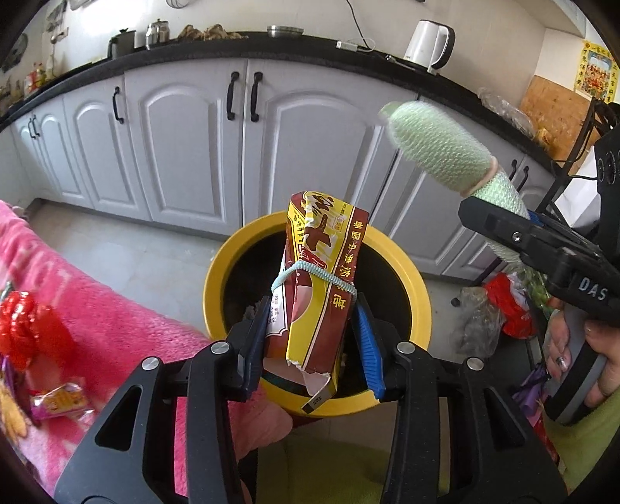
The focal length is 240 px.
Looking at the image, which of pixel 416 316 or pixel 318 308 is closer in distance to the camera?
pixel 318 308

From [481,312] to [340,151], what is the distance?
2.503ft

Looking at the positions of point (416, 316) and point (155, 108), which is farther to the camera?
point (155, 108)

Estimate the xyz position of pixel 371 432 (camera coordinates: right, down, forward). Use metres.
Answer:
(0.187, 0.560, 0.542)

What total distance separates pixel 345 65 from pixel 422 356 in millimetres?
524

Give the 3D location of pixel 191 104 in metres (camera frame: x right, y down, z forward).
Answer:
(-0.303, -0.366, 0.478)

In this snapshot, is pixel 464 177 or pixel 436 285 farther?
pixel 436 285

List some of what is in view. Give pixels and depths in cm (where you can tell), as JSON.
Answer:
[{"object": "pink blanket-covered table", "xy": [101, 310]}, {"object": "yellow trash bin", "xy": [217, 279], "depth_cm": 25.3}, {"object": "red bow", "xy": [23, 330]}, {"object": "candy wrapper", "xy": [58, 399]}]

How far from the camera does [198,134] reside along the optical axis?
0.544 metres

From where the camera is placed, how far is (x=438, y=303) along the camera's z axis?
0.904m

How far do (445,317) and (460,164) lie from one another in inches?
38.13

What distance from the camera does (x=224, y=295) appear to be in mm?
258

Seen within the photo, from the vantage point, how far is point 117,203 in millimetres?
754

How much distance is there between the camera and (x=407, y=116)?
10.1 centimetres

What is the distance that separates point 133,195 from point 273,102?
2.135 feet

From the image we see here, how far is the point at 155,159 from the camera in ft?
1.976

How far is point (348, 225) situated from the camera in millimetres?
144

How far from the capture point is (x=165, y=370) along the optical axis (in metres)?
0.065
